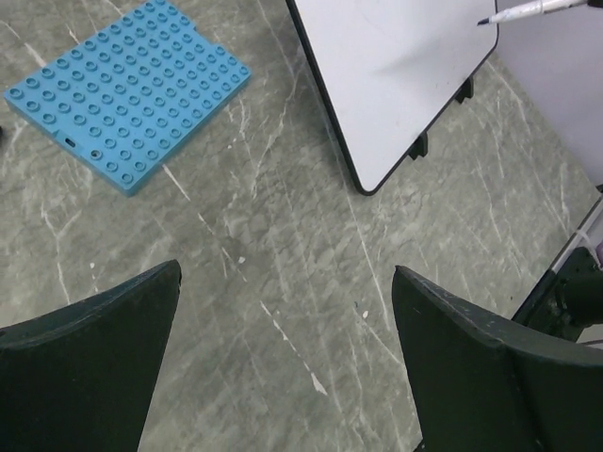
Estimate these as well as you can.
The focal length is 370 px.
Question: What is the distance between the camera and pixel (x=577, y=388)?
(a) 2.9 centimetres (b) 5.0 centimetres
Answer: (b)

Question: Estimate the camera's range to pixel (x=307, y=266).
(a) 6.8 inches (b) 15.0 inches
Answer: (b)

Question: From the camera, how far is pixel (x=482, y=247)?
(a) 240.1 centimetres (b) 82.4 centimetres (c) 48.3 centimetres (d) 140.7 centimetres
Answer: (c)

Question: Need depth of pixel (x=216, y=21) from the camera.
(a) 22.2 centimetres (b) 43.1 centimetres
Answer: (b)

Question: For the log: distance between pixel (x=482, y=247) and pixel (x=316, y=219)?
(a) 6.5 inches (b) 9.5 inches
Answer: (b)

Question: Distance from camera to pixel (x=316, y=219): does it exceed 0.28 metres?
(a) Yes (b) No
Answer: (a)

